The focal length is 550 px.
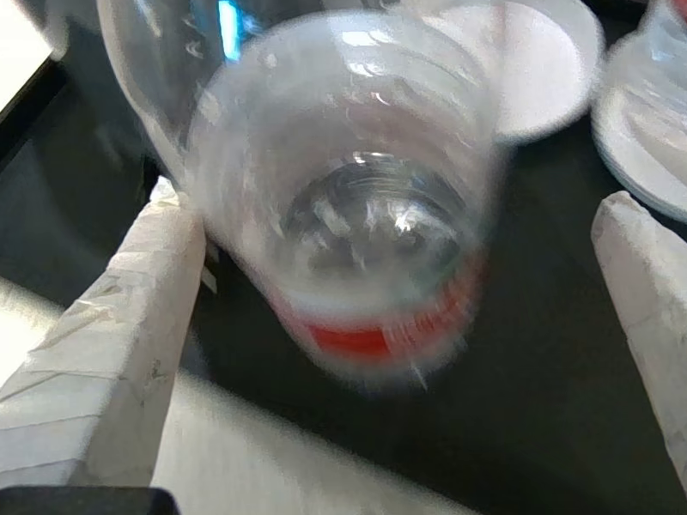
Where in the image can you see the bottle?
(354, 198)

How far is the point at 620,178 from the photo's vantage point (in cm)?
22.8

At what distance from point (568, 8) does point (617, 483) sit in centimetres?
21.5

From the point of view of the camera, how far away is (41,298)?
223 millimetres

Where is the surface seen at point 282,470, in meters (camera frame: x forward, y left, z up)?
(0.197, 0.021, -0.075)

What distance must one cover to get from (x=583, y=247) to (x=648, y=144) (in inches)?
2.13

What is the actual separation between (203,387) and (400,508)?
0.08 meters

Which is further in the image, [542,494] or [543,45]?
[543,45]

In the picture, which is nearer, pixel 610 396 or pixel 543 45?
pixel 610 396

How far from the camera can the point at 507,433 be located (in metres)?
0.20

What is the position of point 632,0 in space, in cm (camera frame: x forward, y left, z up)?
(27.4, -14.7, 13.0)

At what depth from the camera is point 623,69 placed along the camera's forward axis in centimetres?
23.9

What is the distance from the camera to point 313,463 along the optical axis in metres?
0.20

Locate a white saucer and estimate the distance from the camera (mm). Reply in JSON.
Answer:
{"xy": [670, 189], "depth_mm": 222}

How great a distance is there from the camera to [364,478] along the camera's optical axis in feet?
0.64

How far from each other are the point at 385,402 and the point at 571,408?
67mm

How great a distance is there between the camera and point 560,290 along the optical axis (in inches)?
8.48

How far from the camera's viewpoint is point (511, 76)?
0.26 meters
